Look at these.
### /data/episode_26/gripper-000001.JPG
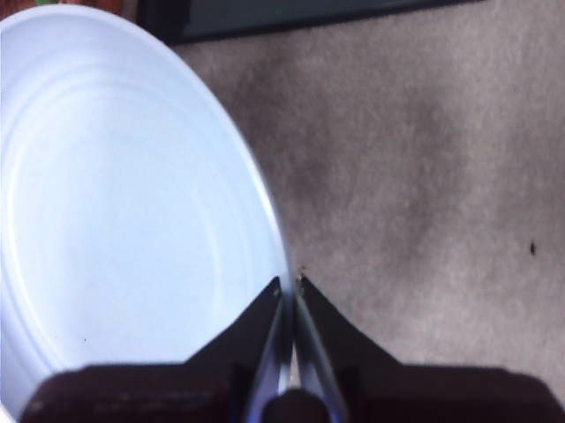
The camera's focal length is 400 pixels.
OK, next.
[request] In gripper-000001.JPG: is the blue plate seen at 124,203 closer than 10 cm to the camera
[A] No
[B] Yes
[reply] [A] No
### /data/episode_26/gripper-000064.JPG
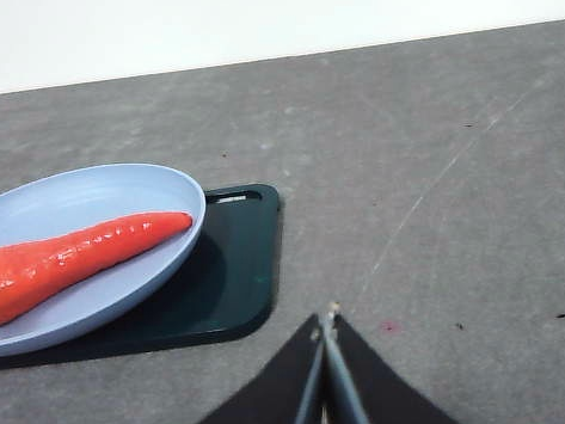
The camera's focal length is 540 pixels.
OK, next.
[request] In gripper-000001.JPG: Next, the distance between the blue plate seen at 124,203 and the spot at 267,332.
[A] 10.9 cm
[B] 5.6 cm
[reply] [A] 10.9 cm
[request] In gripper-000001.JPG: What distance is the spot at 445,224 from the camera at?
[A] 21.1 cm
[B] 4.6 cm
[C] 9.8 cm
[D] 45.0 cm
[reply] [A] 21.1 cm
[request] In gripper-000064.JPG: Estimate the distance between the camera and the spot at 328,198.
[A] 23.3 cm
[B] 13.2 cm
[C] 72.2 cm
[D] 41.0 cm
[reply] [D] 41.0 cm
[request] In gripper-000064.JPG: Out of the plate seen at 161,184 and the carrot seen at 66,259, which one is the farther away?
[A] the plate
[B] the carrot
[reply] [A] the plate
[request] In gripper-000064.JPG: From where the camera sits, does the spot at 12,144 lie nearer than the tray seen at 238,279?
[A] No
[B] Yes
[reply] [A] No
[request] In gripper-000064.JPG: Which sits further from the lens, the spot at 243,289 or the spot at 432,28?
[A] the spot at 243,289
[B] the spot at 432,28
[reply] [B] the spot at 432,28
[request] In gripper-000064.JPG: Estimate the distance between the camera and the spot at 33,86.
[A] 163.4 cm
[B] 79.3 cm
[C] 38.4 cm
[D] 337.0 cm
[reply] [B] 79.3 cm
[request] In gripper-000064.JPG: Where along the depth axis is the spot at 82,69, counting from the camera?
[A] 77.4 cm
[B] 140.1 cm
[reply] [A] 77.4 cm
